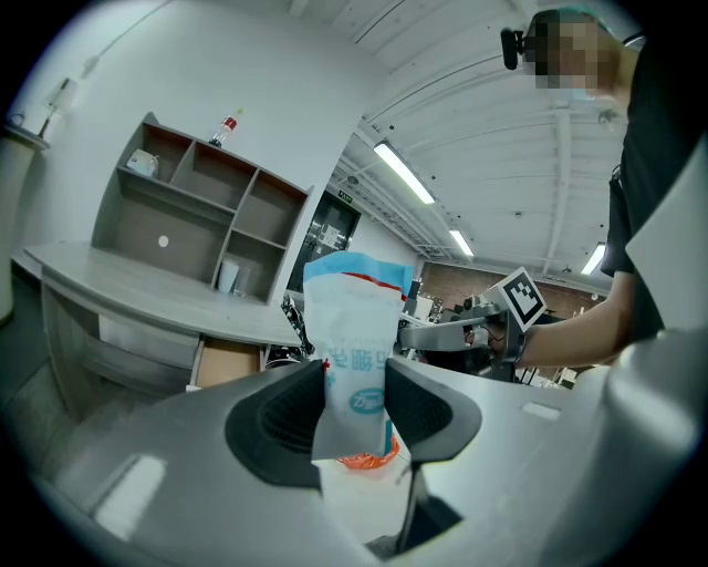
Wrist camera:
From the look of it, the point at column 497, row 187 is 180 cm from the camera.
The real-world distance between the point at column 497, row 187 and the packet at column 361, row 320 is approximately 301 cm.
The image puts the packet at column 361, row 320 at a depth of 11 cm.
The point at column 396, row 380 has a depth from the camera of 9 cm.
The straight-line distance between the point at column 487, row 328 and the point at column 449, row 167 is 268 cm.
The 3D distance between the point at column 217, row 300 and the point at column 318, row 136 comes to 98 cm.
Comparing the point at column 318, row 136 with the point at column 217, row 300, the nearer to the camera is the point at column 217, row 300.
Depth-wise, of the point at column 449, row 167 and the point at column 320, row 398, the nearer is the point at column 320, row 398.
